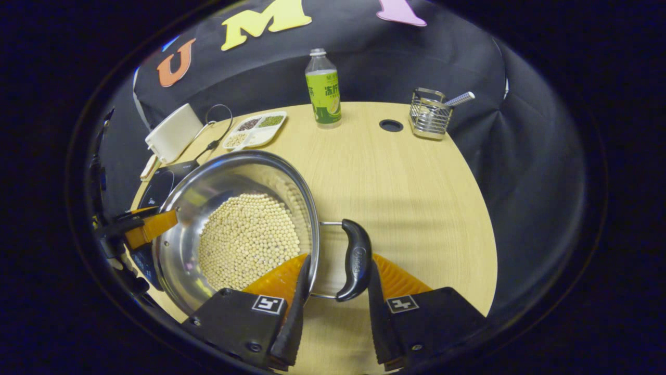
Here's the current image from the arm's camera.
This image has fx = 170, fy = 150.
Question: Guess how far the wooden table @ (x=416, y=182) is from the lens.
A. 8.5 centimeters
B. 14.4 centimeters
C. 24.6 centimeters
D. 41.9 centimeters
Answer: C. 24.6 centimeters

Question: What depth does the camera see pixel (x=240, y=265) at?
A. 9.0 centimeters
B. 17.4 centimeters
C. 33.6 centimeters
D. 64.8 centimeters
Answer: B. 17.4 centimeters

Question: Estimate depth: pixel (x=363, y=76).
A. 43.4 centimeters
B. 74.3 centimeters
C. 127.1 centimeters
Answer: A. 43.4 centimeters

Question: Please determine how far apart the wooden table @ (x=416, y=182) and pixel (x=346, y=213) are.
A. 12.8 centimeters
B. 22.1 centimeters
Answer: A. 12.8 centimeters

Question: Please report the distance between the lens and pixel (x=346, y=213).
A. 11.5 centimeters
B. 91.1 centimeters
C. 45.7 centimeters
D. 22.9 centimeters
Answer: D. 22.9 centimeters

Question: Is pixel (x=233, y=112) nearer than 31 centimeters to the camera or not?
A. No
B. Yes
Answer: A. No

